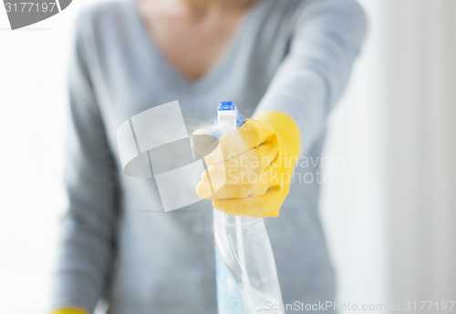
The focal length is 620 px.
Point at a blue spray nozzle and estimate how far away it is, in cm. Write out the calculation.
Position in the image: (224, 111)
Edge pixels: (214, 136), (234, 104)
Span in pixels = √((234 - 214)² + (136 - 104)²) = 38 px
Real span ≈ 3.9 cm
Depth = focal length · real span / span in pixels = 620 · 3.9 / 38 = 63.6 cm
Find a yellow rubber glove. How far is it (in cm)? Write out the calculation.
Position in the image: (251, 166)
Edge pixels: (215, 207), (291, 118)
Span in pixels = √((291 - 215)² + (207 - 118)²) = 117 px
Real span ≈ 12.9 cm
Depth = focal length · real span / span in pixels = 620 · 12.9 / 117 = 68.4 cm
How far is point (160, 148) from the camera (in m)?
0.78
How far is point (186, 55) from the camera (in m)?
0.86
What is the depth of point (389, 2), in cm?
90.0
